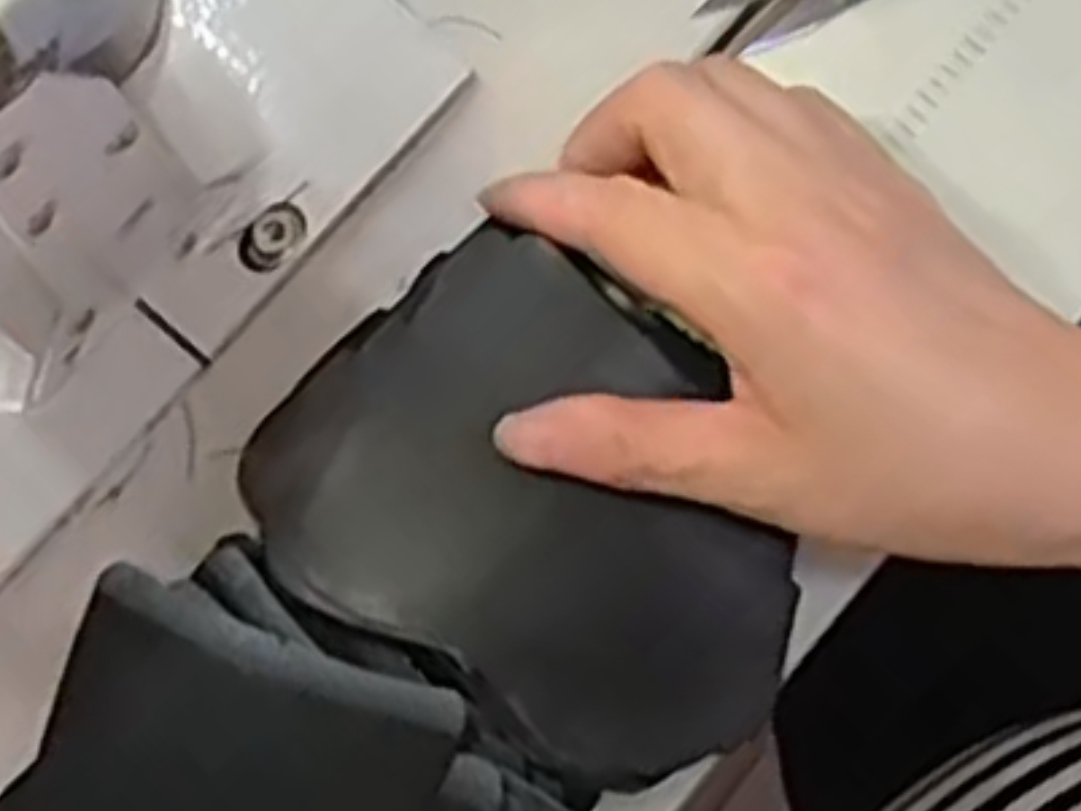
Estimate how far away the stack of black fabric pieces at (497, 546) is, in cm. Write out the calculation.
Edge pixels: (296, 382), (774, 699)
True size ≈ 13.3 cm
Apparent size = √((774 - 296)² + (699 - 382)²) = 574 px
Focal length ≈ 1600 px
Depth = focal length × true size / apparent size = 1600 × 13.3 / 574 = 37.1 cm
